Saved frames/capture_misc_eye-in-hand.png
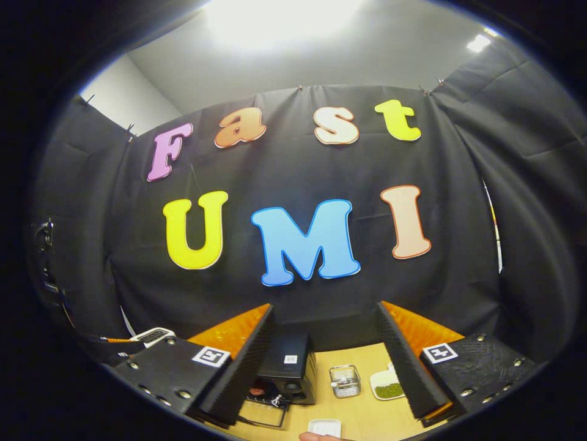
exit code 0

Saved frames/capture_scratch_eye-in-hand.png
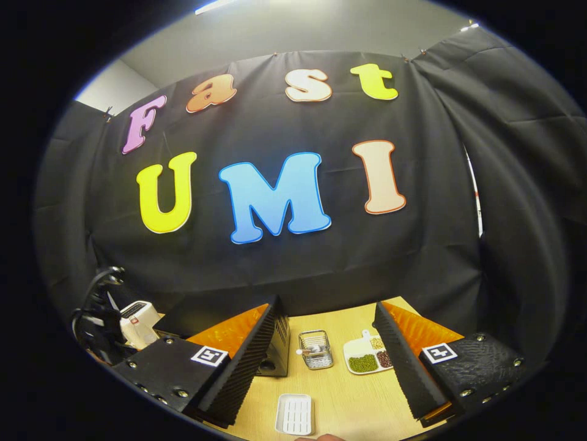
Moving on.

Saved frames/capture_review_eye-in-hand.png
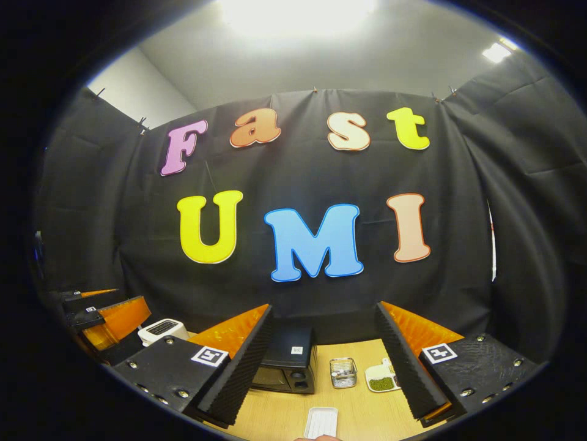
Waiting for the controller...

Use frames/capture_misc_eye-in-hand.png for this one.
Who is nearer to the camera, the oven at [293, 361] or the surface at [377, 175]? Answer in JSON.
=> {"value": "oven at [293, 361]"}
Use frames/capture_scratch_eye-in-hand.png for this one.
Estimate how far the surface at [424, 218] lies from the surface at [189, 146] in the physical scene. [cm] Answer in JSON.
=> {"value_cm": 97}
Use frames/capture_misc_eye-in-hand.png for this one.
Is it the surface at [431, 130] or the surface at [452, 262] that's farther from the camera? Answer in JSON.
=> {"value": "surface at [431, 130]"}
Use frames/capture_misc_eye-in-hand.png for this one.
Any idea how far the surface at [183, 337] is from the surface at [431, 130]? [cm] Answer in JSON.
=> {"value_cm": 157}
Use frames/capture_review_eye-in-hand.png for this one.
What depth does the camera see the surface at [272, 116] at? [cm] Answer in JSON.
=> {"value_cm": 81}
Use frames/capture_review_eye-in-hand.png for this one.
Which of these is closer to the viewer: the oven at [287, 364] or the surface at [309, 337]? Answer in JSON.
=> {"value": "oven at [287, 364]"}
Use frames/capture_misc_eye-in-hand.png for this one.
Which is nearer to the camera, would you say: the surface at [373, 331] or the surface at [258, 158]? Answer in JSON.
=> {"value": "surface at [373, 331]"}
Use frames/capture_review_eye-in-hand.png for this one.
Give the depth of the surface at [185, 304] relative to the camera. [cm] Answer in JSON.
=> {"value_cm": 70}
